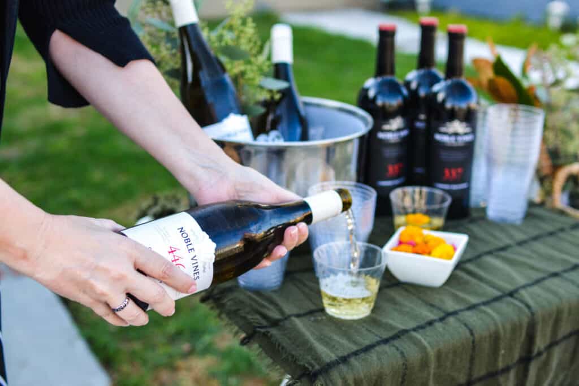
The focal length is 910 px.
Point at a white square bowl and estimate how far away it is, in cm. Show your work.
Pixel: (424, 263)
Edge pixels: (388, 266), (463, 251)
Apparent size = √((463 - 388)² + (266 - 251)²) = 76 px
True size ≈ 10.2 cm
Distance = focal length · true size / apparent size = 910 · 10.2 / 76 = 122.1 cm
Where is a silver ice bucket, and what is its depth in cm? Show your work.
Pixel: (314, 152)
Edge pixels: (237, 162), (370, 127)
Apparent size = √((370 - 237)² + (162 - 127)²) = 138 px
True size ≈ 18.8 cm
Distance = focal length · true size / apparent size = 910 · 18.8 / 138 = 124.0 cm
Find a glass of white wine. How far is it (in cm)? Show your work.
Pixel: (349, 278)
Edge pixels: (348, 242), (350, 319)
Apparent size = √((350 - 348)² + (319 - 242)²) = 77 px
True size ≈ 9.8 cm
Distance = focal length · true size / apparent size = 910 · 9.8 / 77 = 115.8 cm
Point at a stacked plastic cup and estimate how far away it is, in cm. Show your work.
Pixel: (511, 159)
Edge pixels: (505, 222), (517, 105)
Apparent size = √((517 - 505)² + (222 - 105)²) = 118 px
True size ≈ 17.9 cm
Distance = focal length · true size / apparent size = 910 · 17.9 / 118 = 138.0 cm
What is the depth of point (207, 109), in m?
1.366
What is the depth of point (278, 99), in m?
1.425
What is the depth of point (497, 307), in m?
1.177
